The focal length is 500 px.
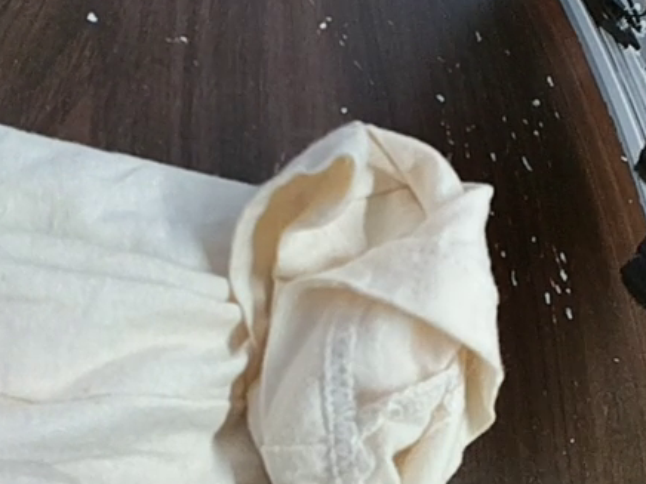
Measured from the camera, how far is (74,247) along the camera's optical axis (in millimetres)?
82

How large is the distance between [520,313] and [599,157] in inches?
5.11

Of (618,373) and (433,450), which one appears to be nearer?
(433,450)

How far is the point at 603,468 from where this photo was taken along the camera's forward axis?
14.6 cm

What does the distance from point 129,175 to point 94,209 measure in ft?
0.035

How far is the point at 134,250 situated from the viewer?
90 millimetres

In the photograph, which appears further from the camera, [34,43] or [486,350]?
[34,43]

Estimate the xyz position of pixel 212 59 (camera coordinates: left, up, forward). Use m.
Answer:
(0.031, 0.050, 0.129)

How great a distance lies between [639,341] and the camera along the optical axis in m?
0.187

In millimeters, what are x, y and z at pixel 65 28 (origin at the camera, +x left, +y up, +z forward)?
(67, 55, 109)

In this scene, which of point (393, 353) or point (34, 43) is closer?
point (393, 353)

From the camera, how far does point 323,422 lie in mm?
73

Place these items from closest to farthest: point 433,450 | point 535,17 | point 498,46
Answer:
1. point 433,450
2. point 498,46
3. point 535,17

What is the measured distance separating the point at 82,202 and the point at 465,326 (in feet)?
0.238

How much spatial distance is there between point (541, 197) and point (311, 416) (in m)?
0.147

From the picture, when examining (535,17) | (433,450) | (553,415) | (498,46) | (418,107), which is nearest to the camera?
(433,450)

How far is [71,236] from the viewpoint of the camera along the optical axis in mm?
84

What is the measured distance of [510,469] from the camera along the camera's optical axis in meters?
0.126

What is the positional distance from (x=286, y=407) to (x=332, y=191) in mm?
40

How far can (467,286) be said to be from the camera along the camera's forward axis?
3.22 inches

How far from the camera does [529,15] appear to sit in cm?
25.8

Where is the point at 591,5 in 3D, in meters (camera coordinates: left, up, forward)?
(-0.216, 0.196, 0.335)

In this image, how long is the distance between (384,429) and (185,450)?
3.5cm
